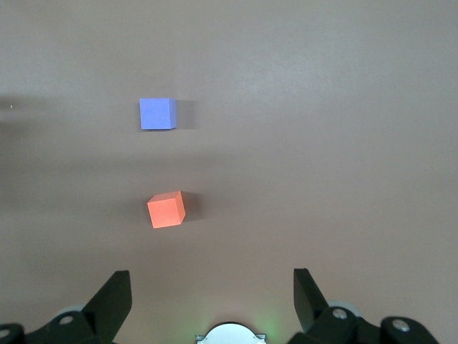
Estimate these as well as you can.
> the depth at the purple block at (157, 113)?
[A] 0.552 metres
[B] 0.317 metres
A
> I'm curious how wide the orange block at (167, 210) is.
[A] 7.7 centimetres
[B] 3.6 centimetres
A
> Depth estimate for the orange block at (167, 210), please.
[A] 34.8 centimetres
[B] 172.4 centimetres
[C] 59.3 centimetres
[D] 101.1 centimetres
C
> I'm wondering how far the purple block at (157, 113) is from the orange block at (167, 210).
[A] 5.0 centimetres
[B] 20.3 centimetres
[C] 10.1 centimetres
B
